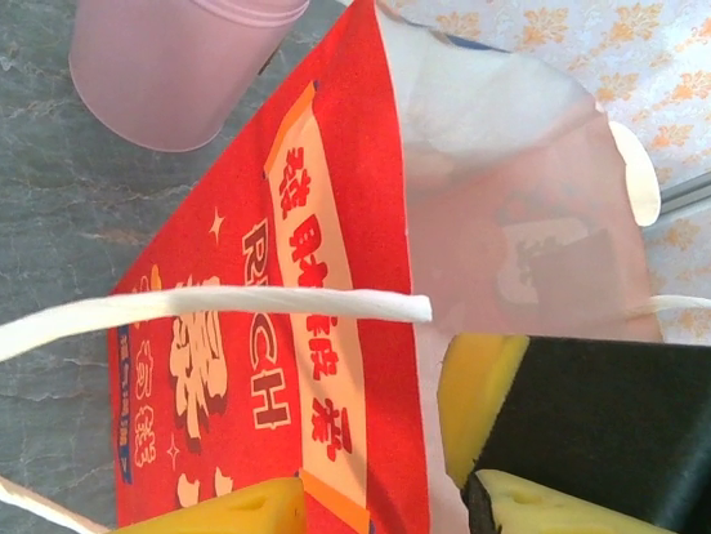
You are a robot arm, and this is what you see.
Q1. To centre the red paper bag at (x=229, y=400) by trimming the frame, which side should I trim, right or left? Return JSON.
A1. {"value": "right"}

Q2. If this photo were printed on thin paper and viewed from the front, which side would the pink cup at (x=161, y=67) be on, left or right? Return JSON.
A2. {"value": "left"}

